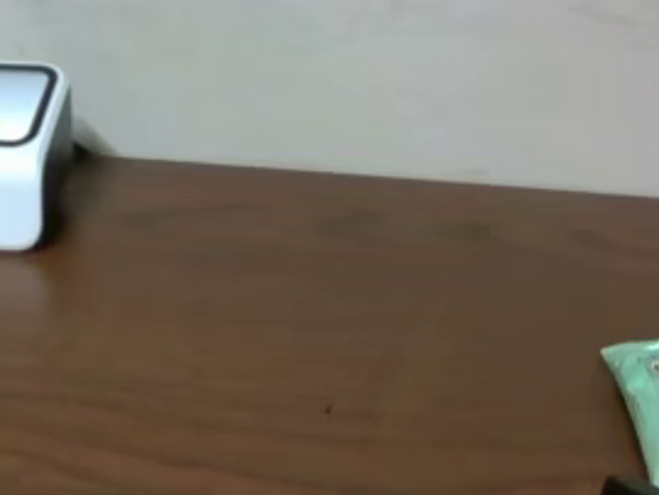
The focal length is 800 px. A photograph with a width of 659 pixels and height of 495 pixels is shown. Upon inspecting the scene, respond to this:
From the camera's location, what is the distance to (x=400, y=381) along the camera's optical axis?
0.41 m

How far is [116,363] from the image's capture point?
39.2 centimetres

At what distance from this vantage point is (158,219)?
53.3 cm

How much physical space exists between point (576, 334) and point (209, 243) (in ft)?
0.72

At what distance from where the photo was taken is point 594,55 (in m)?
0.59

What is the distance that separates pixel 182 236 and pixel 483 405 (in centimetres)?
22.1

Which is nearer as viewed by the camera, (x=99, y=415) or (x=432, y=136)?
(x=99, y=415)

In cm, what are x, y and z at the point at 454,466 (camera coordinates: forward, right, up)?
(35.9, 5.2, -9.5)

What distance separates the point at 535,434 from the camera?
15.15 inches

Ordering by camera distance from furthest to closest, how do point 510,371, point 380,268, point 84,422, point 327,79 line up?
point 327,79 > point 380,268 > point 510,371 > point 84,422

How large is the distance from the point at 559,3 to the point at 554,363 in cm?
26.0

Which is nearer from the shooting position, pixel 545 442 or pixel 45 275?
pixel 545 442

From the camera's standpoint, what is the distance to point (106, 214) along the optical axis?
533mm

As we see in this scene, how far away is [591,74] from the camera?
0.59 meters

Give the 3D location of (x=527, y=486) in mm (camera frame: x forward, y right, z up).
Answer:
(354, 81, -101)

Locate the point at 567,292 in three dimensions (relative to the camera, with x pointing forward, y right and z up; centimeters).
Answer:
(50.6, 13.7, -2.8)

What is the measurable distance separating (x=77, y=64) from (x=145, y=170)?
0.311 ft

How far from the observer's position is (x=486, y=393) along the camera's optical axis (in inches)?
16.08

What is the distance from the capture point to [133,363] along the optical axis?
1.291ft

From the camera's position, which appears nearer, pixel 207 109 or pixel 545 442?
pixel 545 442

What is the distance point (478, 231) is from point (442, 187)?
0.07 metres

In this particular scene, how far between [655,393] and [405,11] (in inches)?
12.08

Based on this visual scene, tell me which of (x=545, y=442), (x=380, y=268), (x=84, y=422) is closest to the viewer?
(x=84, y=422)
